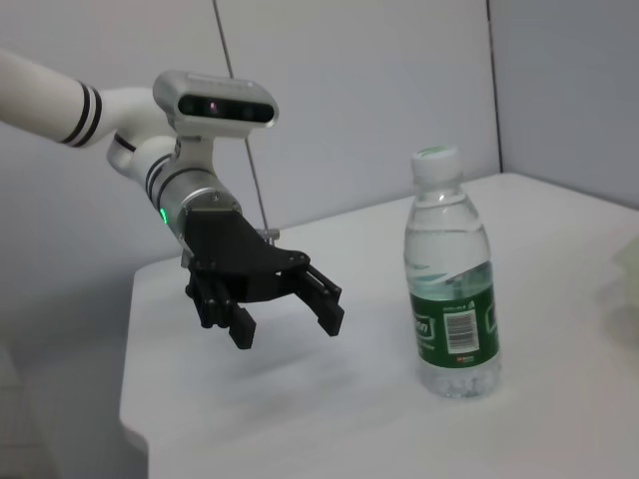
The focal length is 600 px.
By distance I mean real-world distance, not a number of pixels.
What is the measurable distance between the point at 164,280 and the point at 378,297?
0.318m

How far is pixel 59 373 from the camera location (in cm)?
90.9

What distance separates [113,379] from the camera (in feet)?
3.048

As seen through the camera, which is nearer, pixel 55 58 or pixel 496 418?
pixel 496 418

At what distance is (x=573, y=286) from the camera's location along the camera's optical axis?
0.583m

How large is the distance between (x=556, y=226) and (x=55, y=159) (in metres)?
0.648

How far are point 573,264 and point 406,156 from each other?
390 mm

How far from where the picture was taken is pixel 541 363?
0.471 meters

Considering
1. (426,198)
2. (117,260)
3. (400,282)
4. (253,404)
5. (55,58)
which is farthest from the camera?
(117,260)

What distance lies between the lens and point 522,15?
0.853 meters

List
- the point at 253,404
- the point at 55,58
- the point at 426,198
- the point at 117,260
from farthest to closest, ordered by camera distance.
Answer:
the point at 117,260 → the point at 55,58 → the point at 253,404 → the point at 426,198

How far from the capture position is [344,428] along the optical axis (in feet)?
1.440

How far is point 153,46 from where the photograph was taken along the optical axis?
798mm

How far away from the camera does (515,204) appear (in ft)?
2.765

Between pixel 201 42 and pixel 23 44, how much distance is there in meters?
0.215

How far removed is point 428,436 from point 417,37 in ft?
2.175

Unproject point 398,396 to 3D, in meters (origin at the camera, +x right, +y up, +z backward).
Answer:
(0.056, -0.119, -0.464)

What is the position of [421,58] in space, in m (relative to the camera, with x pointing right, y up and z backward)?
(0.145, 0.277, -0.919)

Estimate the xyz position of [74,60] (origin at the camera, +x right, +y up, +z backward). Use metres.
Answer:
(-0.319, 0.229, -0.774)

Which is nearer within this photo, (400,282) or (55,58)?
(400,282)

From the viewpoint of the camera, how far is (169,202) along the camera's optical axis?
484 mm

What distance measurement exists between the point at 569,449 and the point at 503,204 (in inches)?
20.33

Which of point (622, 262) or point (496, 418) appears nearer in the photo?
point (496, 418)
